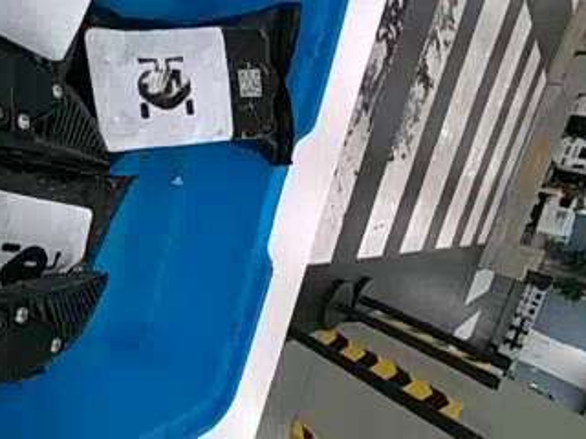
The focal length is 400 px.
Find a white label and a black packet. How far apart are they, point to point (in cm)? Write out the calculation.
White label: pixel (158, 68), depth: about 18.8 cm
Black packet: pixel (262, 32), depth: about 21.2 cm
Difference in the image plane: about 5.9 cm
Depth difference = 21.2 - 18.8 = 2.4 cm
Straight-line distance = sqrt(difference in the image plane^2 + depth difference^2) = sqrt(5.9^2 + 2.4^2) = 6.4 cm
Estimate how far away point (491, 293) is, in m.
7.563
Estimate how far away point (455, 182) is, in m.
3.473
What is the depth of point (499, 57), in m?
3.235
